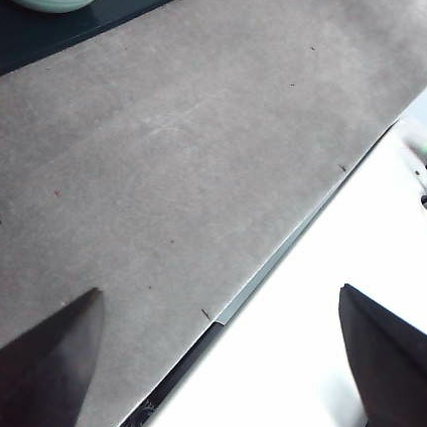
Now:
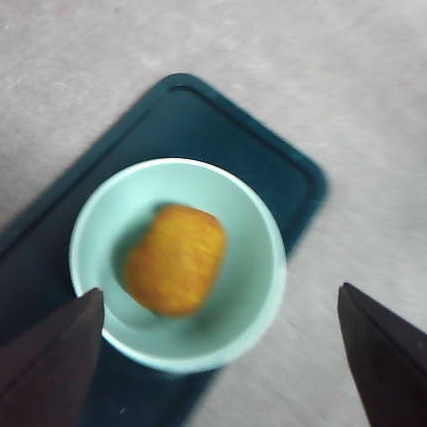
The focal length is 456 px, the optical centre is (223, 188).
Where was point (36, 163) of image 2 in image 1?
out of view
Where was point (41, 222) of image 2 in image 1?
out of view
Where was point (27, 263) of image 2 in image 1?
out of view
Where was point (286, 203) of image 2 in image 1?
out of view
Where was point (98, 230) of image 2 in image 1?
out of view
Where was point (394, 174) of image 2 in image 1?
[237, 5]
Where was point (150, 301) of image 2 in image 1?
out of view
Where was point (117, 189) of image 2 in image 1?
out of view
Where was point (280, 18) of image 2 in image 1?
out of view
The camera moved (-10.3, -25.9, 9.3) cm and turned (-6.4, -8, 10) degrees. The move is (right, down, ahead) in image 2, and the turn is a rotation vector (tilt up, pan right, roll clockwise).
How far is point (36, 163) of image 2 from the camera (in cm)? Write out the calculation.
Match in image 1: out of view, so can't triangulate
Depth ≈ 33.2 cm
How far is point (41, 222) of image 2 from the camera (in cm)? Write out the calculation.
Match in image 1: out of view, so can't triangulate
Depth ≈ 31.4 cm
